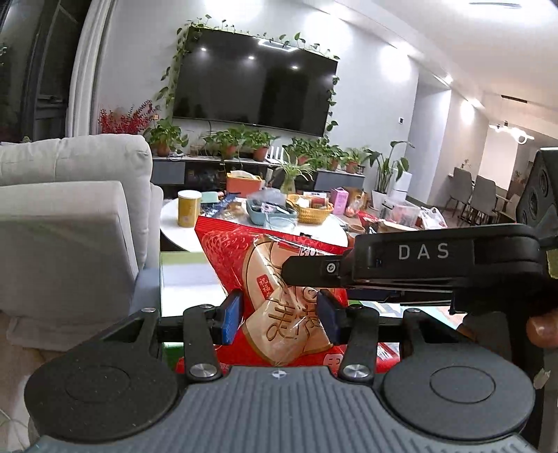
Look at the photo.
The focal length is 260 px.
the depth at the point at 278,100? 2.39 m
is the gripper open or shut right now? it's partly closed, with its two fingers on either side of a shiny packet.
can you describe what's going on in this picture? a black gripper is holding up a shiny red packet in a bright living room. behind it there's a white table with assorted items on it, a pale armchair on the left, and a big tv on the wall. lots of potted plants sit below the tv, and there's a dining area off to the right.
Out of the point at 449,208 and the point at 373,55, which one is the farther away? the point at 449,208
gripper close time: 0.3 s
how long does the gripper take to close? 0.3 s
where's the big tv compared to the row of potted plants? the tv is on the wall above the potted plants.
Between the red snack bag located at 279,278 and the spot located at 181,257, which is at greater depth? the spot located at 181,257
Determine the additional camera distance of the point at 480,143 over the point at 239,10. 2.12 m
